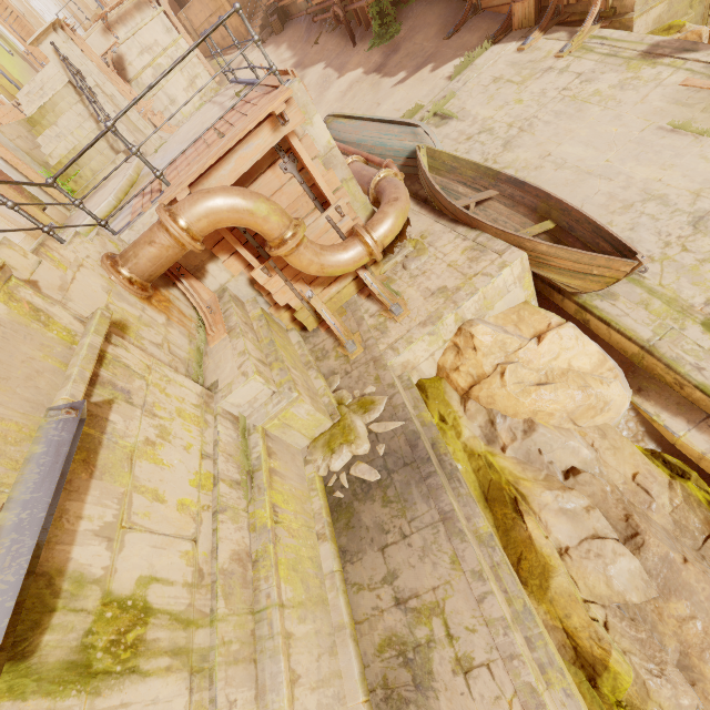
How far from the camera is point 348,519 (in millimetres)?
4672

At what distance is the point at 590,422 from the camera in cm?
556

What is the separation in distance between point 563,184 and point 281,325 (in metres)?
6.55

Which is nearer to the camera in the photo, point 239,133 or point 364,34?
point 239,133

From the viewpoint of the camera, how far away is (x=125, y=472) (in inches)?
119

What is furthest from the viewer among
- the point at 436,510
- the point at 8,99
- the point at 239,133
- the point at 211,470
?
the point at 8,99

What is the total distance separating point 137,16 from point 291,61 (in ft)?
27.6

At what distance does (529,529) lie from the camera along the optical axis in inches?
179

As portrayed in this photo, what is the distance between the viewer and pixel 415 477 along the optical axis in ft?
14.9

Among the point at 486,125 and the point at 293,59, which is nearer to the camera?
the point at 486,125

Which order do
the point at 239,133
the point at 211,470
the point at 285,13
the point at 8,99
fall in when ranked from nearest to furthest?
1. the point at 211,470
2. the point at 239,133
3. the point at 8,99
4. the point at 285,13

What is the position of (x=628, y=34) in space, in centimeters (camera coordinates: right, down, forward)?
(639, -748, 830)

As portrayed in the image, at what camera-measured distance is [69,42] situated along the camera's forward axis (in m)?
10.2

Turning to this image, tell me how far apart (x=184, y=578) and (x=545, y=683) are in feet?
11.1

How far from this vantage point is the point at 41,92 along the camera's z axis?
16656 millimetres

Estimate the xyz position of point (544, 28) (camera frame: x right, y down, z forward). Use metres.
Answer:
(5.10, -8.80, 9.56)

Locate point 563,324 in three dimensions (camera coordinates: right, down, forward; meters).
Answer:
(3.36, -0.49, 5.74)

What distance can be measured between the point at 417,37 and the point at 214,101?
28.4 ft

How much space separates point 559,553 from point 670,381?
3343mm

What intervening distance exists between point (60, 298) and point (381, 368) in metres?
4.16

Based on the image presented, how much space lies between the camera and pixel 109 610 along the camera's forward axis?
2385 millimetres

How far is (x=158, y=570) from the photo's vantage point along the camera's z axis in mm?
2812

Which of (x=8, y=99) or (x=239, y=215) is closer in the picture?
(x=239, y=215)
